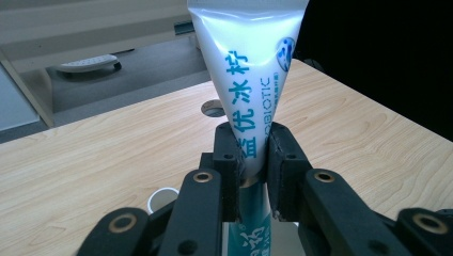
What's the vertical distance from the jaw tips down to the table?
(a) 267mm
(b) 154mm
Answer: b
